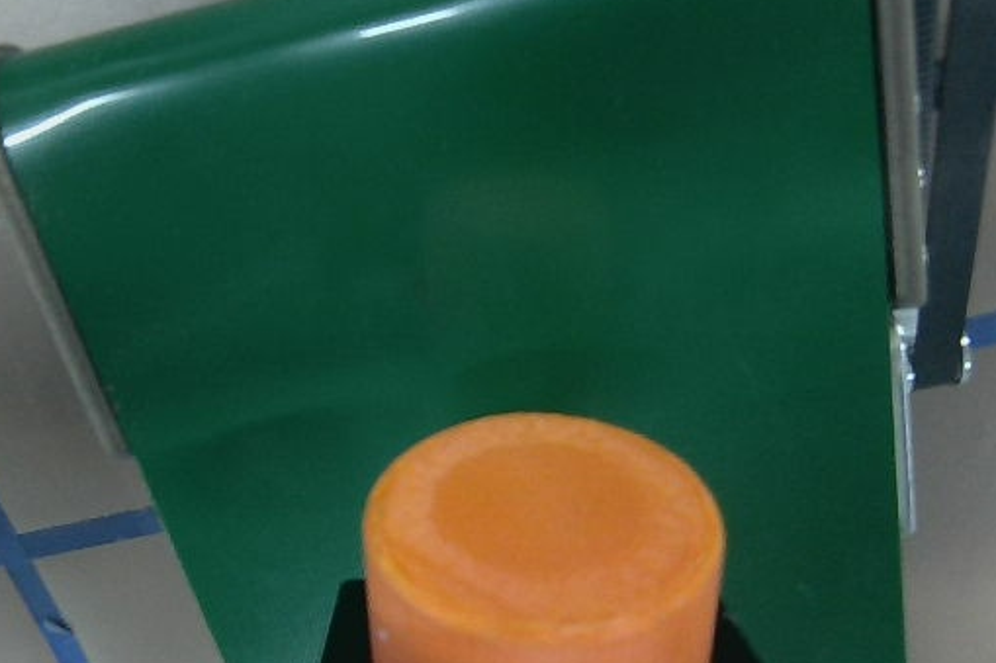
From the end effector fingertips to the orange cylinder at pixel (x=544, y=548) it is 41 millimeters.
